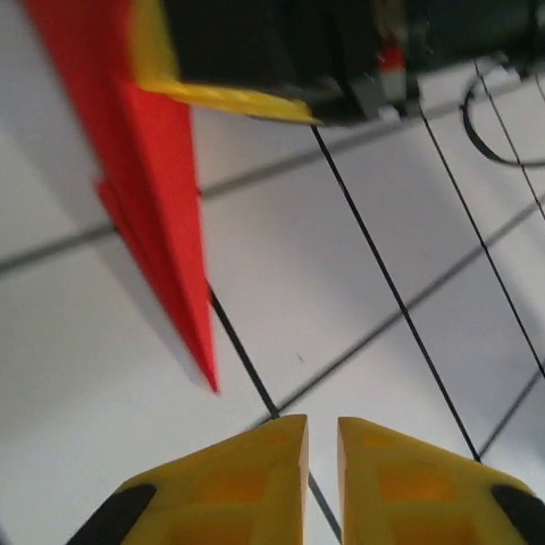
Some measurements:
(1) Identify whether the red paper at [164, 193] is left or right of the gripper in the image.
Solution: My answer: left.
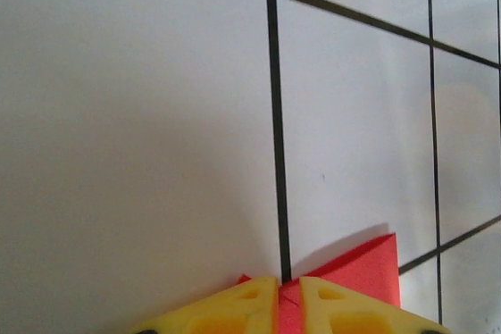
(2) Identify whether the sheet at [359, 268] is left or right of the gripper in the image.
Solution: My answer: right.
